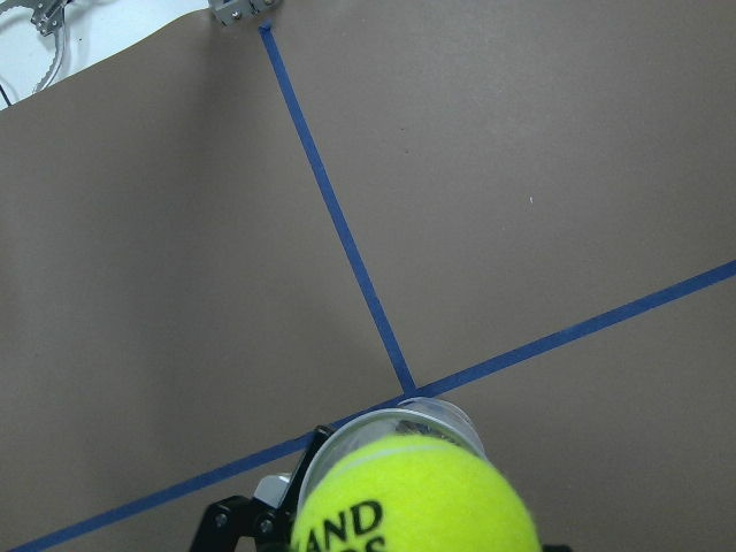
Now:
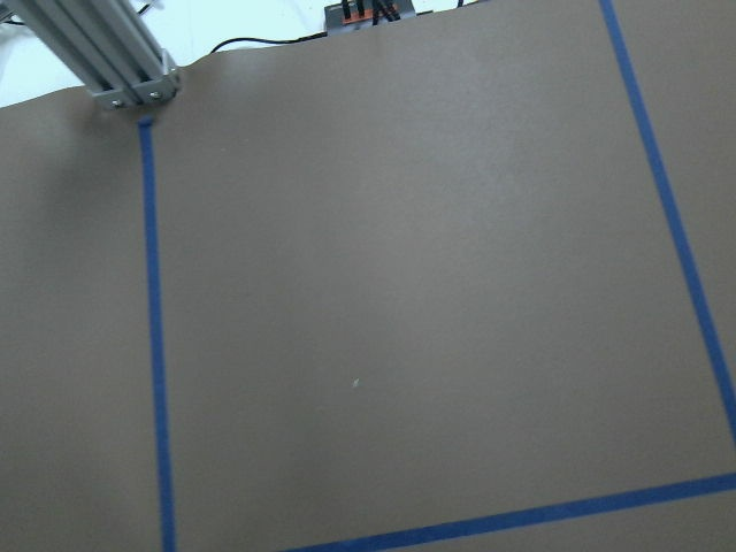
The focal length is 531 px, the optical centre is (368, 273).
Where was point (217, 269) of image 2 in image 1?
[369, 137]
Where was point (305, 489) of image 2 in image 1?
[504, 300]
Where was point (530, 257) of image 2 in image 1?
[658, 56]
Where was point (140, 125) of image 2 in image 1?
[262, 30]
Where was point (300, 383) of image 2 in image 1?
[474, 214]
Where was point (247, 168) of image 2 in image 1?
[371, 44]
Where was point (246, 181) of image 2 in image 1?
[373, 55]
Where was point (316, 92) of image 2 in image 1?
out of view
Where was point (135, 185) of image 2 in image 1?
[270, 84]
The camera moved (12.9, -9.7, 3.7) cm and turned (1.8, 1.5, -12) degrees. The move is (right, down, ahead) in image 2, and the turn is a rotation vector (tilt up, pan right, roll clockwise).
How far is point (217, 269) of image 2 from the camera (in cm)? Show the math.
Match in image 1: (369, 137)
Lens distortion: small
Corrected for the turn = (369, 137) rotated by (-1.8, -1.5, 12) degrees = (382, 156)
Parallax in x = 382 - 217 = 165 px
Pixels from centre = 382 - 368 = 14 px
Depth = (focal length × move right - pixels from centre × move ahead) / parallax = (531 × 12.9 - 14 × 3.7) / 165 = (6849.9 - 51.8) / 165 = 6798.1 / 165 = 41.2 cm
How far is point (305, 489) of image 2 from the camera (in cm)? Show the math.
Match in image 1: (504, 300)
Lens distortion: small
Corrected for the turn = (504, 300) rotated by (-1.8, -1.5, 12) degrees = (479, 343)
Parallax in x = 479 - 305 = 174 px
Pixels from centre = 479 - 368 = 111 px
Depth = (focal length × move right - pixels from centre × move ahead) / parallax = (531 × 12.9 - 111 × 3.7) / 174 = (6849.9 - 410.7) / 174 = 6439.2 / 174 = 37.0 cm
